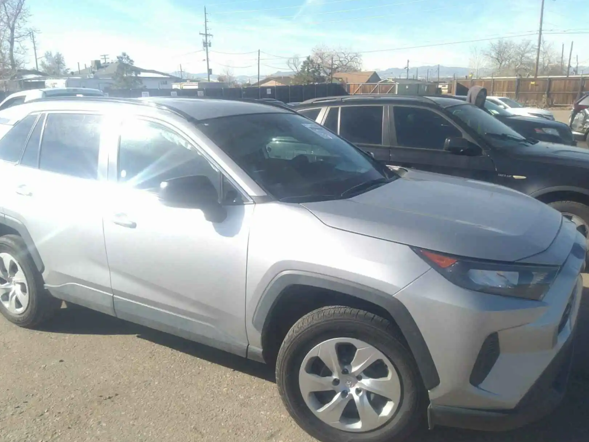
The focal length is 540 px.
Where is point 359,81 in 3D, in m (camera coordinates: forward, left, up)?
(58.93, -7.01, 15.11)

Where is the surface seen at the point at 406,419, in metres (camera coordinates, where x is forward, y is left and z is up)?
(2.64, -0.55, -0.97)

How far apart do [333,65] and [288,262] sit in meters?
57.0

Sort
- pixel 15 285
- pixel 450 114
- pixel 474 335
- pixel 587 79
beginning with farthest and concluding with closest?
pixel 587 79 → pixel 450 114 → pixel 15 285 → pixel 474 335

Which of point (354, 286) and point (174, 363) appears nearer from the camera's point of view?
point (354, 286)

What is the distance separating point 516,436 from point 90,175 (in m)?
3.08

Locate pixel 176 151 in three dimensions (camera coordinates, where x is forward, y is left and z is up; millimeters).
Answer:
(3410, 752, 440)

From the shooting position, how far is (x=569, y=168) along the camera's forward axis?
17.7 ft

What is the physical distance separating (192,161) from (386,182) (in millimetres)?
1314

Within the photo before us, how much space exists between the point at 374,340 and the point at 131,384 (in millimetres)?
1743

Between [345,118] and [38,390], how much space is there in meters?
4.48

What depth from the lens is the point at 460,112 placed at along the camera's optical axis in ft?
20.8

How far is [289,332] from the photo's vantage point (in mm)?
2847

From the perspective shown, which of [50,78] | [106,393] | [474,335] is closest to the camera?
[474,335]

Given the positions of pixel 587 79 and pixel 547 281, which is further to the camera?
pixel 587 79

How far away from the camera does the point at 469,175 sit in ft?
19.1

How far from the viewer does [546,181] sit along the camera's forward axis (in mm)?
5457

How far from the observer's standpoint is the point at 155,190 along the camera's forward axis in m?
3.37

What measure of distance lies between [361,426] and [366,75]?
6252cm

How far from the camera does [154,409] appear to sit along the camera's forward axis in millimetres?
3179

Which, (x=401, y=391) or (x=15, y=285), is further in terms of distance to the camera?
(x=15, y=285)

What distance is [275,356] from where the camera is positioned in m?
3.14

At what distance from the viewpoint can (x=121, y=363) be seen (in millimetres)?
3721
